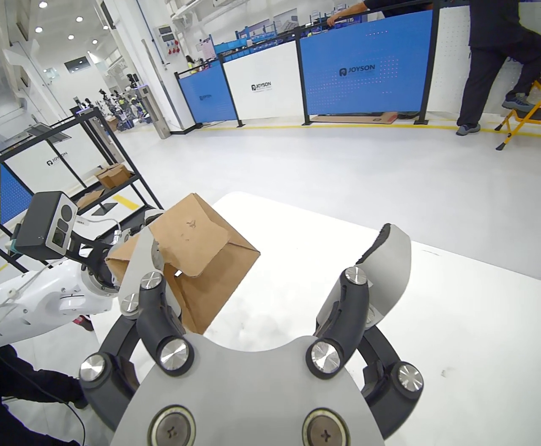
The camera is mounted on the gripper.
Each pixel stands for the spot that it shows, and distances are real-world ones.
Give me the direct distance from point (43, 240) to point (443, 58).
2964 millimeters

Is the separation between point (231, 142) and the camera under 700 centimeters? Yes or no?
Yes

